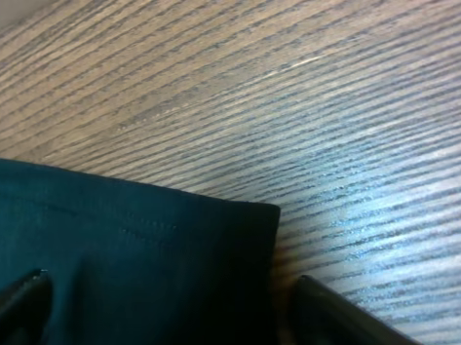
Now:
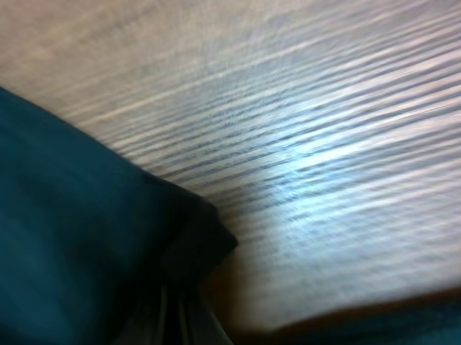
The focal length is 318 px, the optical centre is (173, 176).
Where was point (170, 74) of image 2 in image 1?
[213, 162]
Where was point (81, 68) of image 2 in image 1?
[118, 153]
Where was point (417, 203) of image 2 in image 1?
out of view
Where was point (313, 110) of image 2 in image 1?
[390, 209]
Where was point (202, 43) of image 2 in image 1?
[249, 128]
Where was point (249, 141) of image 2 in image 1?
[309, 245]
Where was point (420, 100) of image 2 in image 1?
out of view
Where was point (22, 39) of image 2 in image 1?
[62, 122]
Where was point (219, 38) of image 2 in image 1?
[269, 122]
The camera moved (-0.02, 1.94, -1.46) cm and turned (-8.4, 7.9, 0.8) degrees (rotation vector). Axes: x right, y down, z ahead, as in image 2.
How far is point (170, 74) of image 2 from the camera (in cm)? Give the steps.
Match in image 1: (213, 162)
Lens distortion: small
With the camera's turn undone = (213, 162) rotated by (8.4, -7.9, -0.8) degrees = (169, 115)
Shift in y = 115 - 74 = 41 px
Pixels from centre = 115 - 176 = -61 px
Depth = (focal length * move down - pixels from centre * move ahead) / shift = (318 * 1.94 - (-61) * (-1.46)) / 41 = (616.92 - 89.06) / 41 = 527.86 / 41 = 12.9 cm
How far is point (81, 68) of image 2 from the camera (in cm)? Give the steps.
Match in image 1: (118, 153)
Lens distortion: small
With the camera's turn undone = (118, 153) rotated by (8.4, -7.9, -0.8) degrees = (69, 105)
Shift in y = 105 - 68 = 37 px
Pixels from centre = 105 - 176 = -71 px
Depth = (focal length * move down - pixels from centre * move ahead) / shift = (318 * 1.94 - (-71) * (-1.46)) / 37 = (616.92 - 103.66) / 37 = 513.26 / 37 = 13.9 cm
